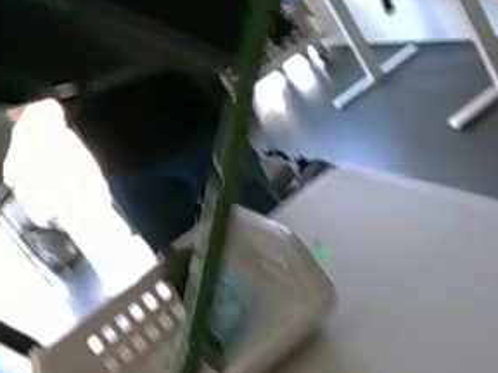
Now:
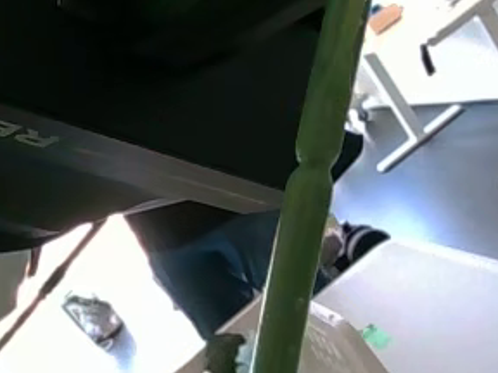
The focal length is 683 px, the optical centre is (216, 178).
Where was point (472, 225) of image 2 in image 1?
[421, 161]
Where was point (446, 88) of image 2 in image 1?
[404, 28]
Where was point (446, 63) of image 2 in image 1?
[406, 2]
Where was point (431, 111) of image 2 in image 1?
[388, 50]
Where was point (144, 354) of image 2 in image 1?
[101, 282]
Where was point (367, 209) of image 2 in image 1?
[322, 144]
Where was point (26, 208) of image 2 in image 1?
[33, 66]
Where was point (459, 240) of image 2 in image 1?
[408, 176]
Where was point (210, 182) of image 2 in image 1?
[173, 44]
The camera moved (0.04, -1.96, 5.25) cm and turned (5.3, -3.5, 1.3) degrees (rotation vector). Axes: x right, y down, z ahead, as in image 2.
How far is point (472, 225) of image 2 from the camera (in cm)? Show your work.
Match in image 1: (421, 161)
Lens distortion: small
Corrected for the turn = (421, 161) rotated by (-5.3, 3.5, -1.3) degrees = (468, 219)
Parallax in y = 219 - 225 = -6 px, too small to triangulate
Depth ≈ 265.4 cm
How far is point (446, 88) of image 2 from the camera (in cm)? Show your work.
Match in image 1: (404, 28)
Lens distortion: small
Corrected for the turn = (404, 28) rotated by (-5.3, 3.5, -1.3) degrees = (443, 86)
Parallax in x = 443 - 446 = -3 px, too small to triangulate
Depth ≈ 389.8 cm
